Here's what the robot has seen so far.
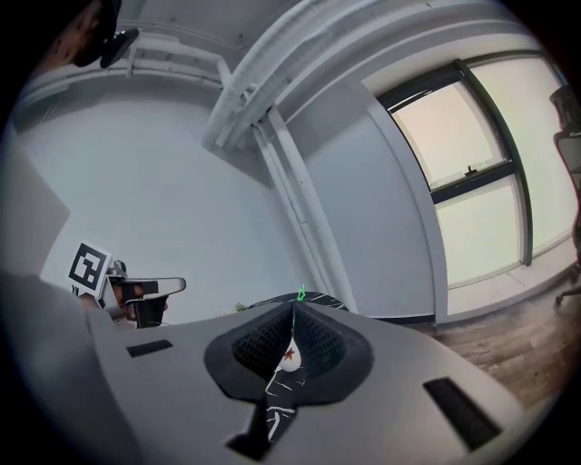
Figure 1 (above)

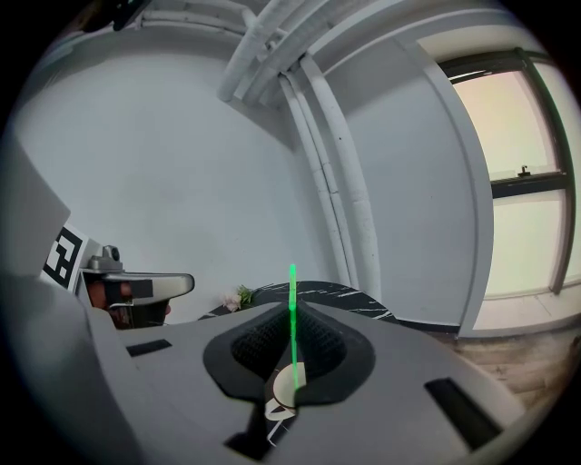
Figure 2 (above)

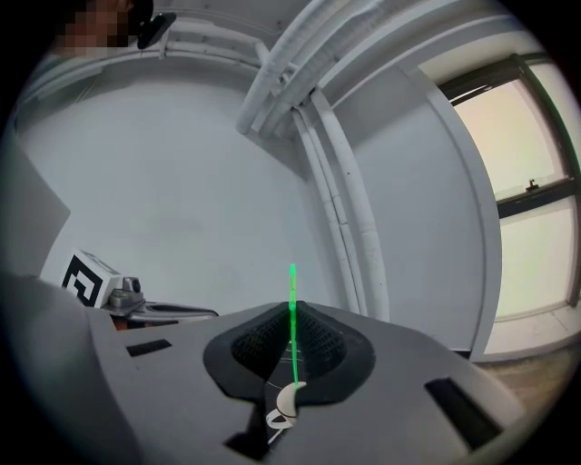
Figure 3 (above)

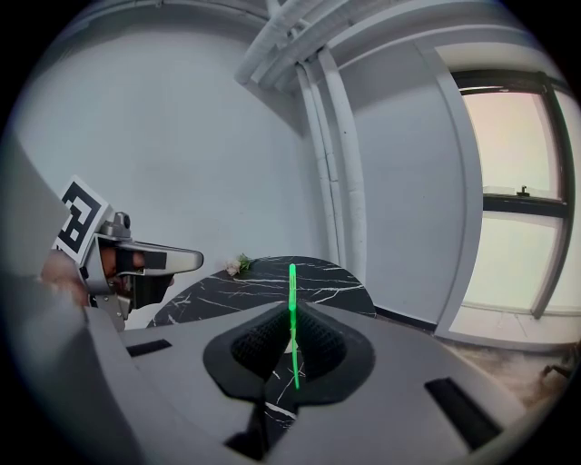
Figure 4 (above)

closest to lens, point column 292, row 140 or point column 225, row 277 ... Point column 225, row 277
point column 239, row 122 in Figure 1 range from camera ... 90.7cm
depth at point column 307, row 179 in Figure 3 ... 121.2cm
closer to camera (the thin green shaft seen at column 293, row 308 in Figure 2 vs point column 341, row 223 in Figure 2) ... The thin green shaft seen at column 293, row 308 in Figure 2
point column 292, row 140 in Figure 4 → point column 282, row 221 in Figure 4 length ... 69.9cm
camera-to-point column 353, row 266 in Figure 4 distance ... 82.0cm
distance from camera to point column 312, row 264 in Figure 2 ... 112.8cm
